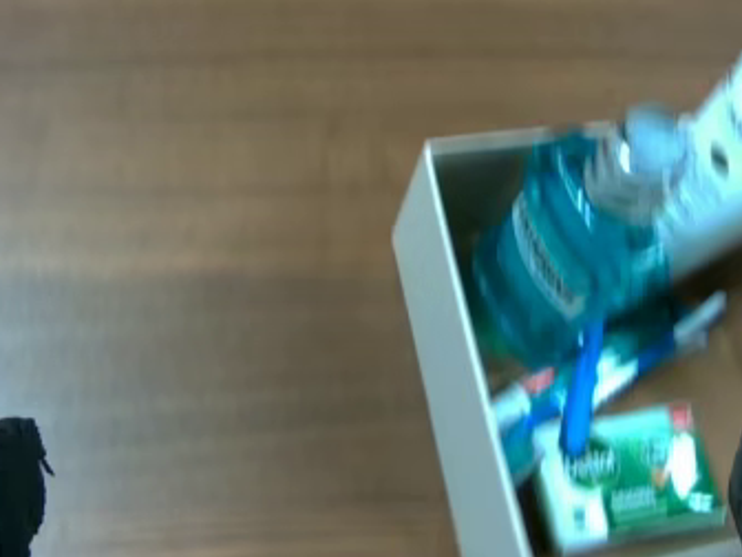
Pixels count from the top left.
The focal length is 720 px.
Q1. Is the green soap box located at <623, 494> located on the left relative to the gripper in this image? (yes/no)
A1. no

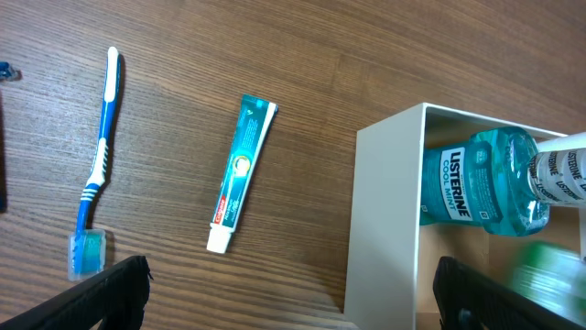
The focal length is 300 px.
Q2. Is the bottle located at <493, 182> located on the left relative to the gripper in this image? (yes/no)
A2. no

